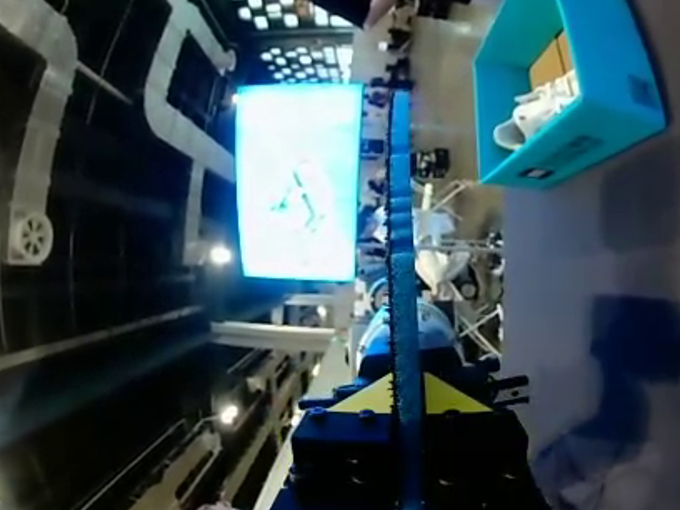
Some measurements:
[request] Is pixel (290, 274) located more distant from the camera compared to pixel (130, 110)? Write 1 for yes and 0 for no.
[reply] 0
[request] What's the range from the camera to pixel (207, 485), in centimetres? Round it.
[reply] 554 cm.
[request] Which is nearest the camera out of pixel (437, 120) and pixel (185, 235)?
[reply] Pixel (437, 120).
[request] Need depth of pixel (299, 309) from the camera. [centimetres] Round it.
[reply] 676 cm.
[request] How far is pixel (120, 132) from where the picture was taken, in centimetres? Round it.
[reply] 427 cm.
